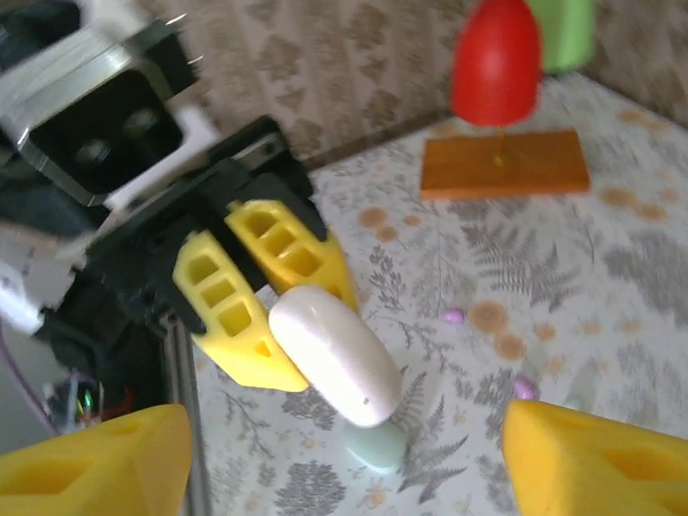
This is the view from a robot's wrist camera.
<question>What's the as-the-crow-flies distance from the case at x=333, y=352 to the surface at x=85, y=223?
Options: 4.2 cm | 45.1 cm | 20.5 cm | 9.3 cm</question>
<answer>20.5 cm</answer>
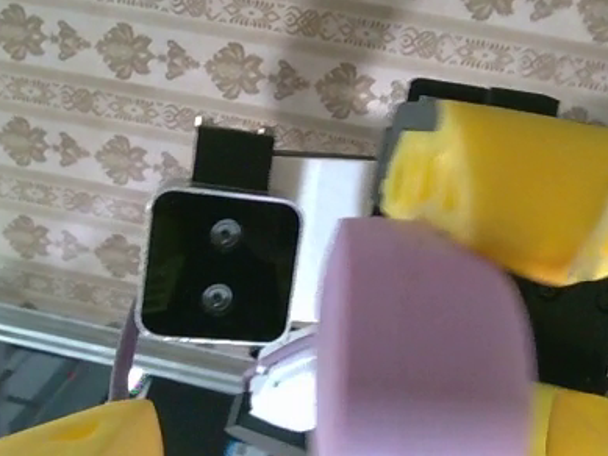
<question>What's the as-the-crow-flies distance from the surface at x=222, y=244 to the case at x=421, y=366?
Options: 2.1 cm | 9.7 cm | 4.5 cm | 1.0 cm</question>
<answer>9.7 cm</answer>
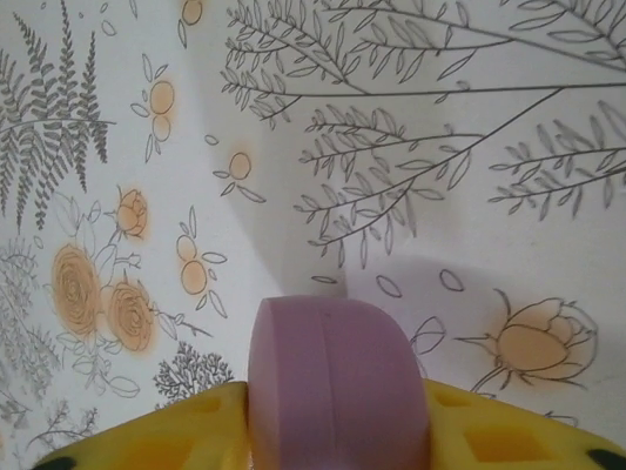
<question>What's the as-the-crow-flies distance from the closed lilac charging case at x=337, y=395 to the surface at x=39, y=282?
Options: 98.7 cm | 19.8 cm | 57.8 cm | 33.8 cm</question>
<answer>19.8 cm</answer>
